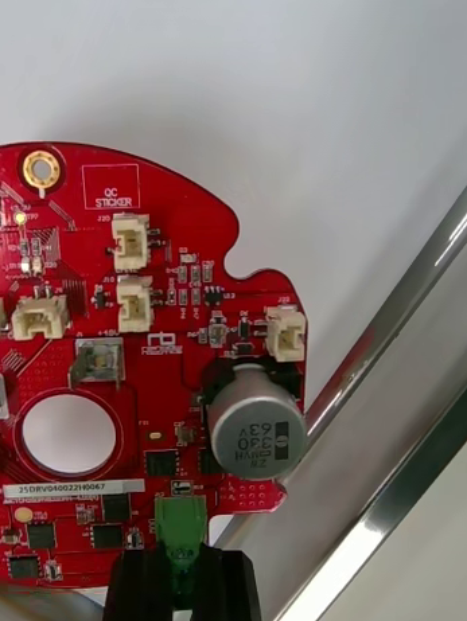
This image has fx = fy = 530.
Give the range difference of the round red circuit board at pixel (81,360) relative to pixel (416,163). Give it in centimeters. -3.9 cm
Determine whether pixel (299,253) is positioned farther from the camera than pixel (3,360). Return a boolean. True
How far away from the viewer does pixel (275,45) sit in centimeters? 12.6 cm
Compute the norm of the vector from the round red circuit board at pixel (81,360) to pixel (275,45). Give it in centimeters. 8.6 cm
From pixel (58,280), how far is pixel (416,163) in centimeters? 9.6 cm
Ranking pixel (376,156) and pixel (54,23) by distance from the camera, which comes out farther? Pixel (376,156)
